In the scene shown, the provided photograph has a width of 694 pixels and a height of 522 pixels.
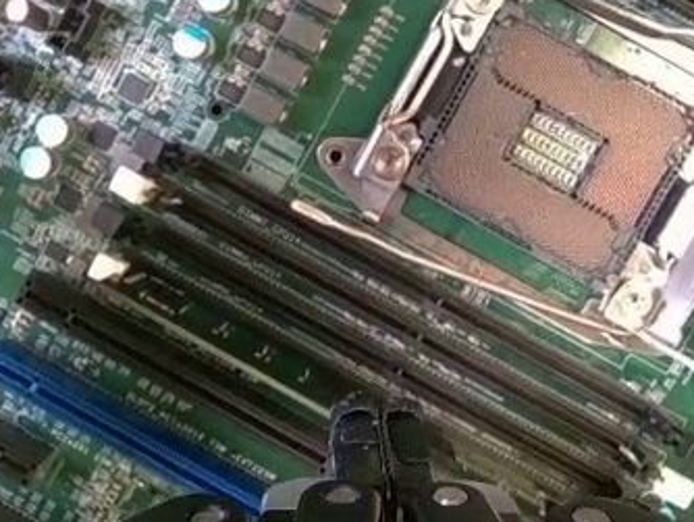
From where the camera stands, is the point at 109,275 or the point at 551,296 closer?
the point at 109,275

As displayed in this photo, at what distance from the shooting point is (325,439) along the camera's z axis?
212 mm

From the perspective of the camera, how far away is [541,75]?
203 mm

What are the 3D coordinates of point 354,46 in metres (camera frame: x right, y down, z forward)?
(0.002, -0.054, 0.204)

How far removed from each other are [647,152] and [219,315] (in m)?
0.115

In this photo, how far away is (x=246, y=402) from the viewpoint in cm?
20.6

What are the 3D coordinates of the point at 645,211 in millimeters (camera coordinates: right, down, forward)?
(74, -13, 206)

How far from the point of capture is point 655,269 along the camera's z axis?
20.8 cm

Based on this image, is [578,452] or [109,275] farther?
[578,452]

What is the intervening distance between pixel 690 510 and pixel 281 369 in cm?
11.1

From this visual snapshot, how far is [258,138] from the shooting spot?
0.208 metres

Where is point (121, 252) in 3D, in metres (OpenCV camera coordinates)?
(-0.057, -0.002, 0.205)

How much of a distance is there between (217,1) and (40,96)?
5.4 centimetres

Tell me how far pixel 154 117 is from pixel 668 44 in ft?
0.429

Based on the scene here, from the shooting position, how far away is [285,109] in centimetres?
20.3

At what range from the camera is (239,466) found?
0.719 ft

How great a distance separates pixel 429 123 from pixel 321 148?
28 mm

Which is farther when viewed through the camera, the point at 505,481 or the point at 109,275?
the point at 505,481

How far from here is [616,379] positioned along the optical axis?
0.212 metres

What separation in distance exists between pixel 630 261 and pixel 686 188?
0.074 feet

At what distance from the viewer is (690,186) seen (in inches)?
8.05
